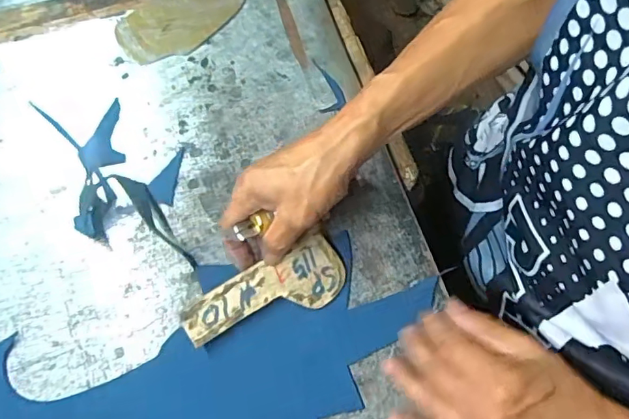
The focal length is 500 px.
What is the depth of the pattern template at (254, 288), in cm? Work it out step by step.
Edge pixels: (188, 339), (340, 257)
Real size ≈ 14.1 cm
Size in pixels = √((340 − 188)² + (339 − 257)²) = 173 px
Distance from the camera = focal length × real size / size in pixels = 500 × 14.1 / 173 = 40.8 cm
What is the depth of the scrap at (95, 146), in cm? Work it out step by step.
Edge pixels: (30, 105), (120, 105)
Real size ≈ 9.0 cm
Size in pixels = 120 − 30 = 90 px
Distance from the camera = focal length × real size / size in pixels = 500 × 9.0 / 90 = 50.0 cm
